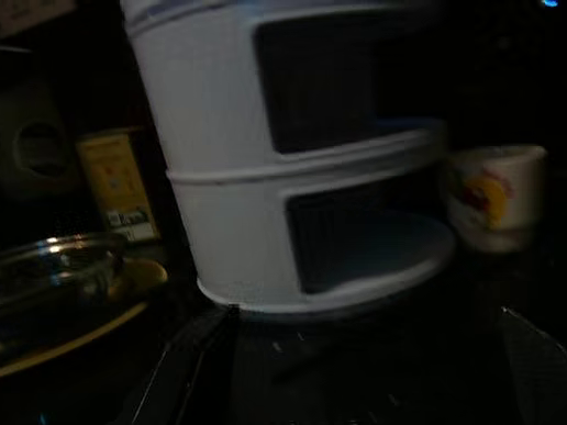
**Planning a pinch grasp: is the small cup narrower than the 3.3 centimetres finger gap?**
No.

**Looking at this photo, what's the depth of the white tiered rack?**
28.6 centimetres.

